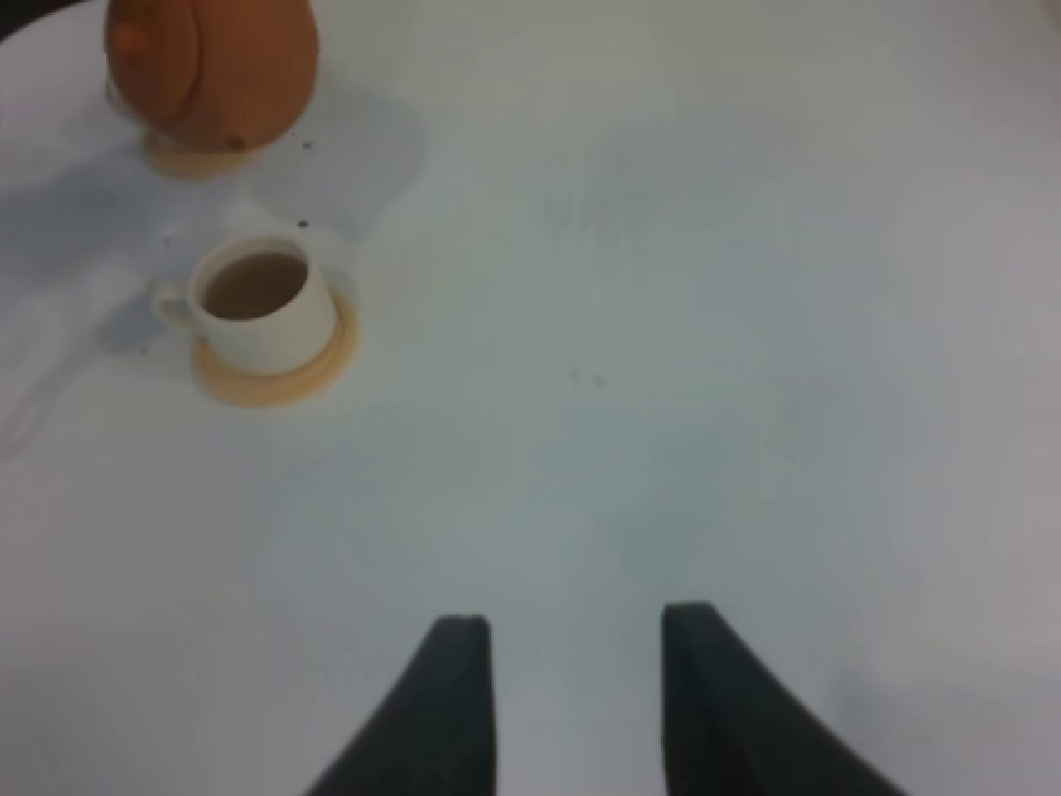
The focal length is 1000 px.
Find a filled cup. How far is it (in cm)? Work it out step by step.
Pixel: (257, 302)
Edge pixels: (212, 252), (289, 372)
Size in the image = sqrt((289 - 212)**2 + (372 - 252)**2) = 143 px
True size ~ 6.6 cm
Distance = focal length * true size / size in the image = 1000 * 6.6 / 143 = 46.2 cm
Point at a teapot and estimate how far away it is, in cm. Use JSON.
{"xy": [213, 63], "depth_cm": 40.1}
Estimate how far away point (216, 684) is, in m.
0.385
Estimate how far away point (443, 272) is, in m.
0.510
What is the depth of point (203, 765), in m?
0.367
